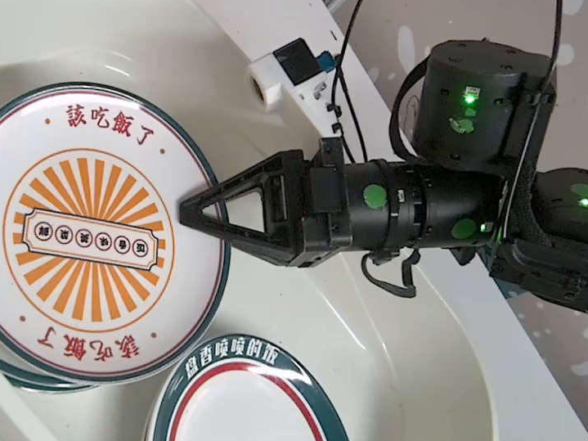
the spot at pixel (338,334) → the spot at pixel (414,218) length (cm) = 18.1
depth order the spot at pixel (371,417) vs the spot at pixel (563,267) - farther = spot at pixel (371,417)
further back: the spot at pixel (495,264) or the spot at pixel (338,334) = spot at pixel (338,334)
the spot at pixel (414,218) distance from lens (cm) = 37.8
point-to-point distance the spot at pixel (563,267)–the spot at pixel (331,396) (cm) = 20.9
the spot at pixel (331,396)/the spot at pixel (67,321) farther from lens = spot at pixel (331,396)
